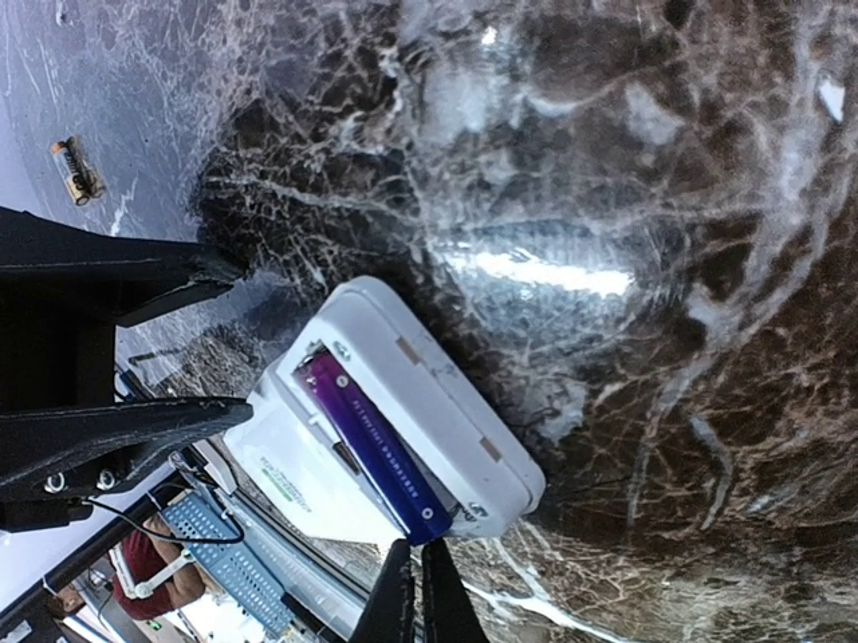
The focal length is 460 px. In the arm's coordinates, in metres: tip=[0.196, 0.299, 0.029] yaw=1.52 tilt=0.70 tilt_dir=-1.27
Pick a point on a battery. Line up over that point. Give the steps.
Battery: pixel (73, 173)
Going straight down, the gripper lands at: (464, 500)
Error right in the image ≈ -0.252 m
Error up in the image ≈ 0.043 m
Image right, in the arm's axes = (cos(yaw), sin(yaw)) = (cos(1.52), sin(1.52)) = (0.051, 0.999)
Image up, in the arm's axes = (-sin(yaw), cos(yaw)) = (-0.999, 0.051)
Move = error right · image right + error up · image up = -0.252 · (0.051, 0.999) + 0.043 · (-0.999, 0.051) = (-0.056, -0.250) m
Goal = tip + move = (0.196, 0.299) + (-0.056, -0.250) = (0.140, 0.049) m
Distance to move = √((-0.056)² + (-0.250)²) = 0.256 m
Lined up before moving (within 0.02 m)? 0.256 ≥ 0.02, so no
